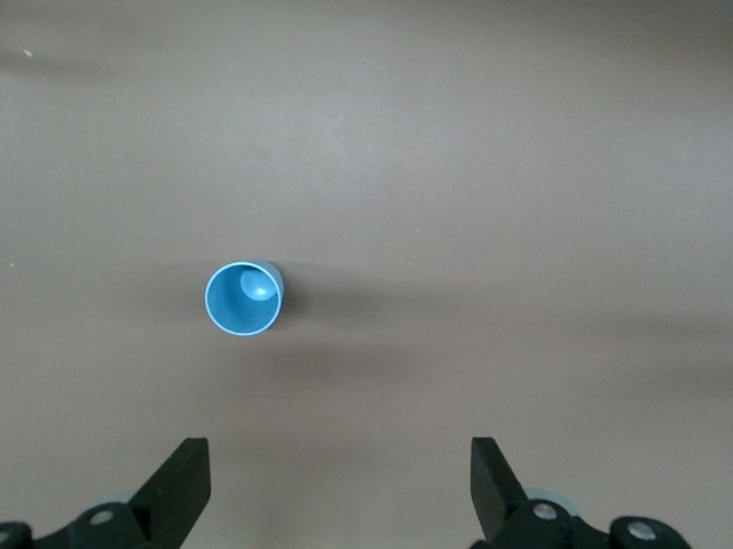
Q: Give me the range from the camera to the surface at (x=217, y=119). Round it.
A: Approximately 0.51 m.
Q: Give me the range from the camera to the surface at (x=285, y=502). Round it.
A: Approximately 0.62 m.
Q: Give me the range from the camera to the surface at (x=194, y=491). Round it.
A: Approximately 0.14 m.
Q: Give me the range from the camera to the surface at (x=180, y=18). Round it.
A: Approximately 0.48 m.
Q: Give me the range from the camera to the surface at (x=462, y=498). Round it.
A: Approximately 0.64 m.
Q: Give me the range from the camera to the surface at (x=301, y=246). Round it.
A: Approximately 0.55 m.
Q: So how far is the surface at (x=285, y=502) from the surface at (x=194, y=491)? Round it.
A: Estimated: 0.55 m.
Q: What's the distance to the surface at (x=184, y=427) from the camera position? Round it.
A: Approximately 0.59 m.
